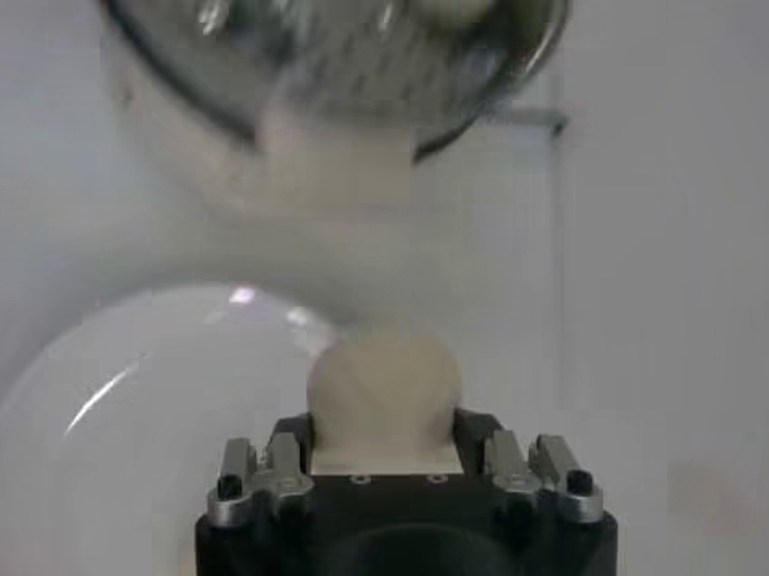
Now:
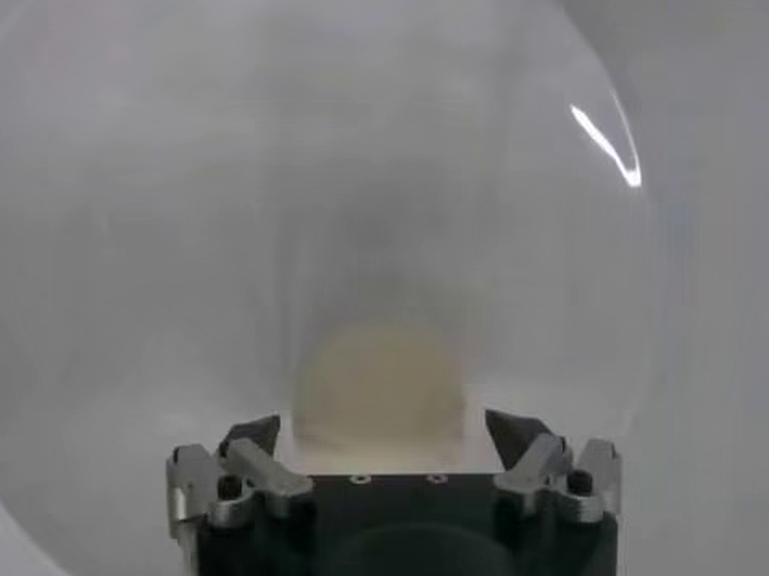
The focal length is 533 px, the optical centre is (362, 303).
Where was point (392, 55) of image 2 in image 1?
[243, 360]
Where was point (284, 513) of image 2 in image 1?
on the gripper
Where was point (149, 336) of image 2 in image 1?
[86, 529]
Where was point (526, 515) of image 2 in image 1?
on the gripper
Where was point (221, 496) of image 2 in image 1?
on the gripper
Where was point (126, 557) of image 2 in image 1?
out of view
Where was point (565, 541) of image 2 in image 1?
on the gripper
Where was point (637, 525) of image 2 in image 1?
out of view
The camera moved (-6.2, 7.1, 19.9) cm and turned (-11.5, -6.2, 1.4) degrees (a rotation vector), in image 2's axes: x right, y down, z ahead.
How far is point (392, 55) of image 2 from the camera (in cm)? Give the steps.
Same point in image 1: (243, 360)
Lens distortion: small
With the camera's turn undone = (243, 360) rotated by (11.5, 6.2, -1.4) degrees = (303, 255)
Parallax in y = 255 − 55 = 200 px
Pixels from centre = 255 − 303 = -48 px
Depth = (focal length × move down − pixels from centre × move ahead) ÷ parallax = (533 × 7.1 − (-48) × 19.9) ÷ 200 = (3784.3 − (-955.2)) ÷ 200 = 4739.5 ÷ 200 = 23.7 cm
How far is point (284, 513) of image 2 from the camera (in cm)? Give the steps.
Same point in image 1: it moves with the camera, so can't triangulate
Estimated depth ≈ 14.5 cm
